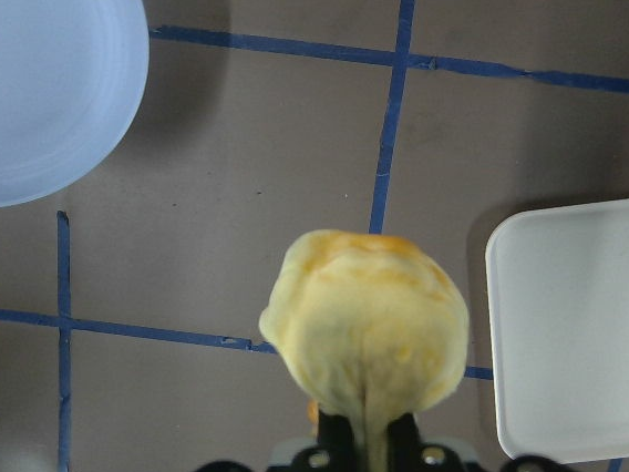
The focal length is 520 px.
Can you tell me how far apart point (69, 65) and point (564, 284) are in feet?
1.352

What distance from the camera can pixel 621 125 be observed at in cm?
37.2

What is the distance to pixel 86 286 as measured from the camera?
0.427m

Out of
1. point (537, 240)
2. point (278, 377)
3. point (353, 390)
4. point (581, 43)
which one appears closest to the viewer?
point (353, 390)

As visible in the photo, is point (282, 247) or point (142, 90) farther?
point (282, 247)

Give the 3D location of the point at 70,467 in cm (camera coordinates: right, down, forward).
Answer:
(-22.1, 20.9, 47.2)

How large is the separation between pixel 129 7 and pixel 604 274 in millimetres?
409

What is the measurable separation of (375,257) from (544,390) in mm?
340

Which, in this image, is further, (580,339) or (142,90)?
(580,339)

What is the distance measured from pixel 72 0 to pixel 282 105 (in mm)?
168

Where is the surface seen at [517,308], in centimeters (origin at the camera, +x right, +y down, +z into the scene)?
(16.2, 5.8, 40.9)

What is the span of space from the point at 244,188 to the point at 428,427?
10.06 inches

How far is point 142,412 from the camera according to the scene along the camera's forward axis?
45.3cm

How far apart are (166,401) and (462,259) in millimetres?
278

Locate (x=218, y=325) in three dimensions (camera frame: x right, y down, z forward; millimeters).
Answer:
(-79, 74, 429)

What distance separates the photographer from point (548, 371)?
0.421 meters

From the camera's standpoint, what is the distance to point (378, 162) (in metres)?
0.388

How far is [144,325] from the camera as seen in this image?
0.432m

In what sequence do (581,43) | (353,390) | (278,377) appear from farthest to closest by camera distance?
(278,377) → (581,43) → (353,390)

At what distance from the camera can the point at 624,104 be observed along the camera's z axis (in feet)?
1.209

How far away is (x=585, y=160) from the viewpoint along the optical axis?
1.246ft

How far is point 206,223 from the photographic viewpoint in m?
0.408

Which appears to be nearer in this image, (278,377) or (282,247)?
(282,247)
